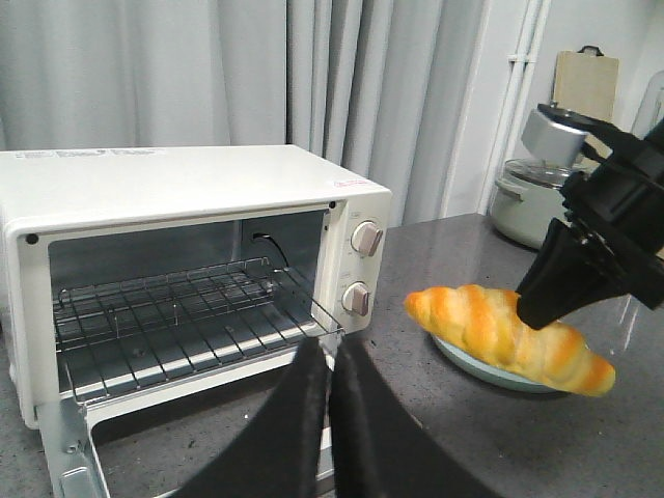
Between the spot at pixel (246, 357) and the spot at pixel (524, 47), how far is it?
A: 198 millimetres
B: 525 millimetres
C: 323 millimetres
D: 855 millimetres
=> D
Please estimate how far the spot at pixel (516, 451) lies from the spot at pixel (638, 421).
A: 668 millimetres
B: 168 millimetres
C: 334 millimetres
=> B
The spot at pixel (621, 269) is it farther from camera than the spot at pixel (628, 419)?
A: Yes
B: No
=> B
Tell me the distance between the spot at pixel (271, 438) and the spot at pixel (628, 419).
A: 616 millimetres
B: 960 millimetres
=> A
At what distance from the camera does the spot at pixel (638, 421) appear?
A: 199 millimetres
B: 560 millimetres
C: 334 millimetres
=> B
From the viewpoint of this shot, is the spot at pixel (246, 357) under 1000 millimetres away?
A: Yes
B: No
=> A
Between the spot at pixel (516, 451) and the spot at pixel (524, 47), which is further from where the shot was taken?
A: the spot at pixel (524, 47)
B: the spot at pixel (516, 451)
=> A
